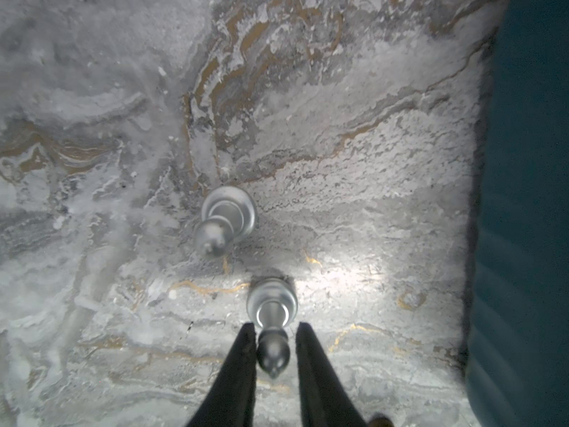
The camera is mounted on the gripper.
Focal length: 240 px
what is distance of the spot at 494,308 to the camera ~10.4 centimetres
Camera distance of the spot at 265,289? ~11.7 centimetres
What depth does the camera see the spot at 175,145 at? ~10.4 centimetres
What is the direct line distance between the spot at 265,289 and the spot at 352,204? ~5.7 centimetres
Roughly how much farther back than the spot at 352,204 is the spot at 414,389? ~2.9 centimetres
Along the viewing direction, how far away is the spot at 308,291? ~12.5 centimetres
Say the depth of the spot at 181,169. ~10.7 centimetres
